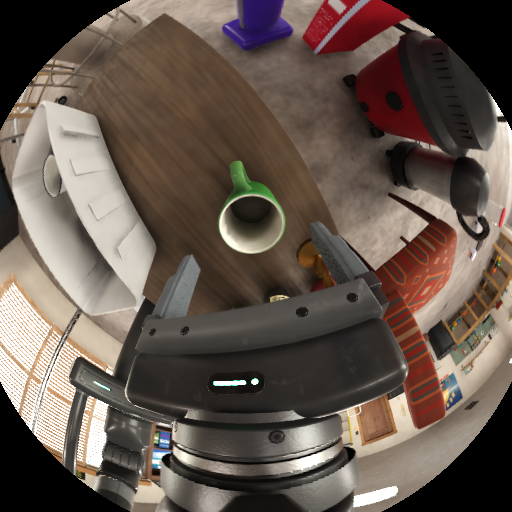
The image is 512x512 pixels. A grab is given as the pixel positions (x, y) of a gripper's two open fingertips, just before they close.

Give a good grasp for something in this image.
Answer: [[220, 200], [286, 215]]

